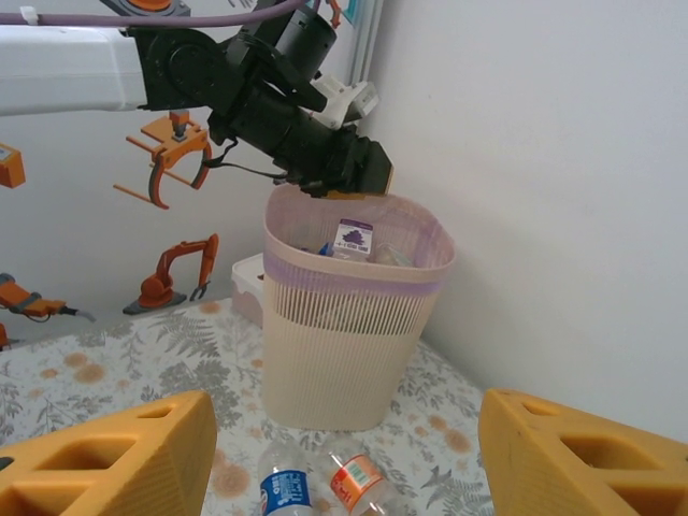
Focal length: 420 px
Find which of point column 524, row 289 and point column 384, row 137 lies farther from the camera. point column 384, row 137
What is the distance between the camera and point column 315, row 71 (inches)? Number only. 15.5
What's the range from the camera to point column 511, row 82 (inches)? Number only. 27.0
Could you estimate how far point column 602, row 360 is from the camera (inches)? Number only. 25.2
For this image, determine the depth of point column 488, row 41. [inches] Number only. 27.7
